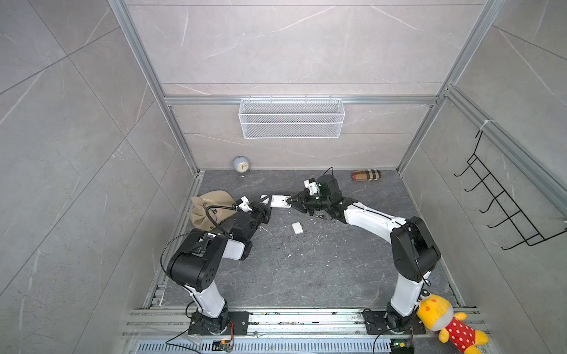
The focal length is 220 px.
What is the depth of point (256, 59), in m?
0.812
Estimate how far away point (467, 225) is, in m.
0.823
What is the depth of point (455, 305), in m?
0.797
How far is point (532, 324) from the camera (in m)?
0.607
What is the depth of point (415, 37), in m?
0.772
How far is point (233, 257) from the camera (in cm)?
66.6
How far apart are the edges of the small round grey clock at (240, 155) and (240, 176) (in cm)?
12.4
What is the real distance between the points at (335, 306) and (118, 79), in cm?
108.2
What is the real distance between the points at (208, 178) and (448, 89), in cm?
118.8
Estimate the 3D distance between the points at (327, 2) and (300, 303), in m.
1.034
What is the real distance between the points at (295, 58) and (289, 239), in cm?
73.4
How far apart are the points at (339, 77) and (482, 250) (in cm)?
83.4
